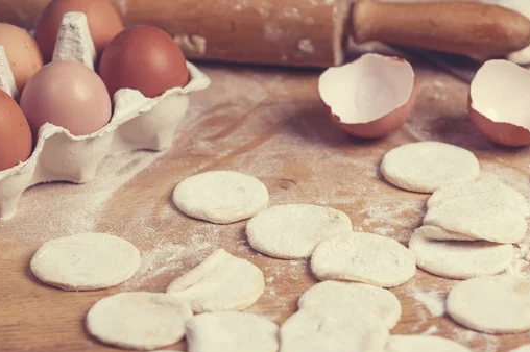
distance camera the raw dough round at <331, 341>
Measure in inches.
approximately 20.8 in

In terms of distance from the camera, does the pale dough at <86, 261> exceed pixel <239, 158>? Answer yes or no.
no

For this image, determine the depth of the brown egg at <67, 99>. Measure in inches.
approximately 24.0 in

